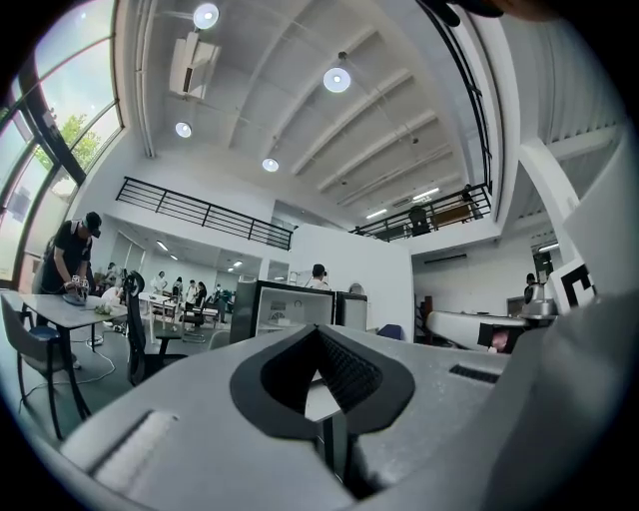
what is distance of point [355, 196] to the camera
~239.9 in
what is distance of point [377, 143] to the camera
~155.5 in
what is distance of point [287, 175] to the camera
~211.0 in
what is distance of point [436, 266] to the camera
~131.7 in
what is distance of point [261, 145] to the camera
~159.7 in
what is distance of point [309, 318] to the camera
~32.3 in
